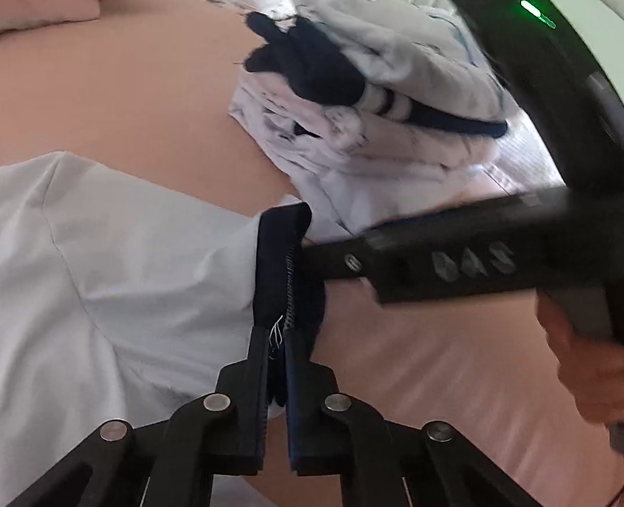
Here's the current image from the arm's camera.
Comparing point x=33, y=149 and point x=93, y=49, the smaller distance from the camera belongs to point x=33, y=149.
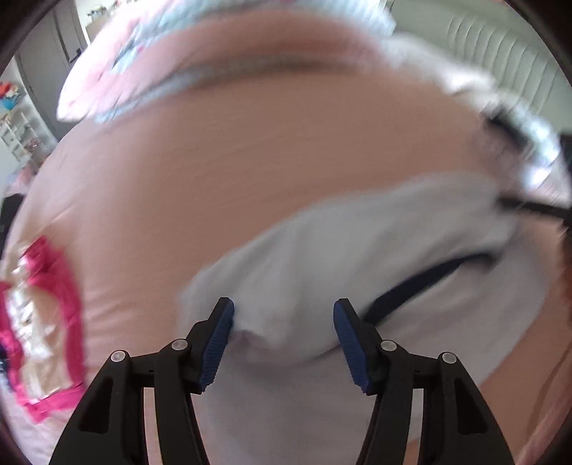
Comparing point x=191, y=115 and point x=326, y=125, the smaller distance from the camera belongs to point x=326, y=125.
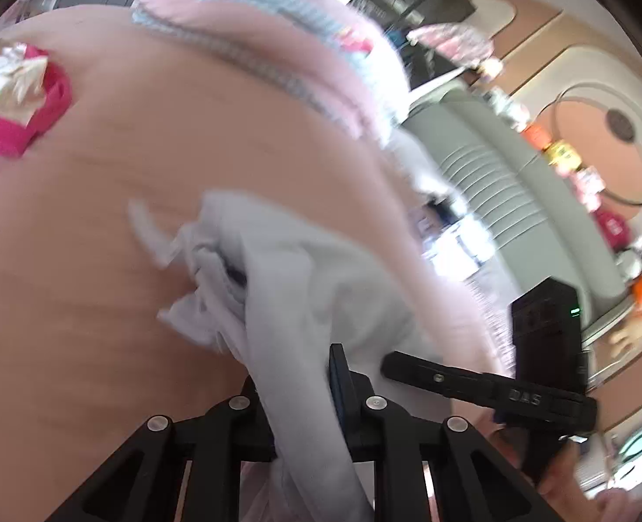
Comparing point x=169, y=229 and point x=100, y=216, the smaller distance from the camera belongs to point x=100, y=216.
